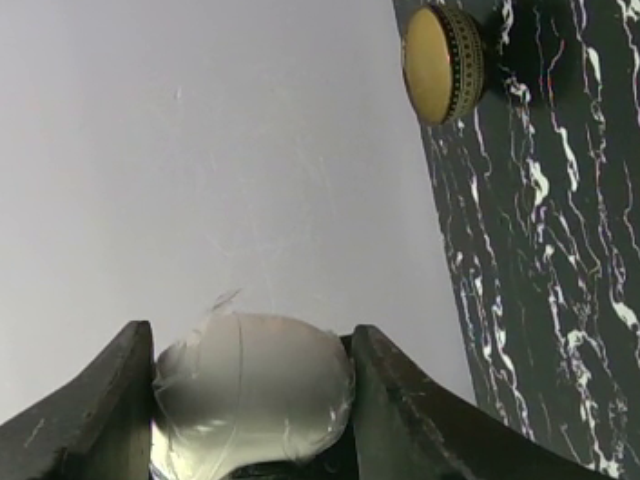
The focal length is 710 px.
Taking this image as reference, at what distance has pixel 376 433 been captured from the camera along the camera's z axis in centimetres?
9.6

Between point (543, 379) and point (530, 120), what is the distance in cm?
25.0

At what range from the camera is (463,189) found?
0.79m

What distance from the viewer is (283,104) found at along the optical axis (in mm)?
878

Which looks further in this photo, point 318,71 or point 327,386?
point 318,71

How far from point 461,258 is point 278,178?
0.24 m

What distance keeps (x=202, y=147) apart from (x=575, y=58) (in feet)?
1.49

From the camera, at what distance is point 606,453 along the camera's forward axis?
0.62m

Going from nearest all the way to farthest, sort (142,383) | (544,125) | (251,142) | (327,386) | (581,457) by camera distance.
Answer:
(142,383)
(327,386)
(544,125)
(581,457)
(251,142)

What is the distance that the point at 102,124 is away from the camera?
0.83 meters

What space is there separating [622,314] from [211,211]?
47.5 centimetres

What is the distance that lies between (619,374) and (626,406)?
27mm

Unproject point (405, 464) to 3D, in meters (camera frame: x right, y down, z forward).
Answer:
(0.009, 0.024, 0.076)

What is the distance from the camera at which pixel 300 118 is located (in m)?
0.88

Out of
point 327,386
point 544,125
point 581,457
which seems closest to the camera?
point 327,386

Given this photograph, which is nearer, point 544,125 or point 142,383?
point 142,383

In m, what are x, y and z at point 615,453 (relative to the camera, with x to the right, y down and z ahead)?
(0.244, 0.177, 0.605)

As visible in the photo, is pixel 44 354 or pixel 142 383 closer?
pixel 142 383

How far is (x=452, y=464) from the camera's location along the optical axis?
0.07 meters

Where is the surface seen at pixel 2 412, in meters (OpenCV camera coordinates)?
(-0.366, 0.199, 0.791)

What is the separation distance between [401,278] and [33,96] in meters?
0.50

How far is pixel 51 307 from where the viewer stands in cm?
80.8

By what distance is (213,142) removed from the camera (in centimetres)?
85.7
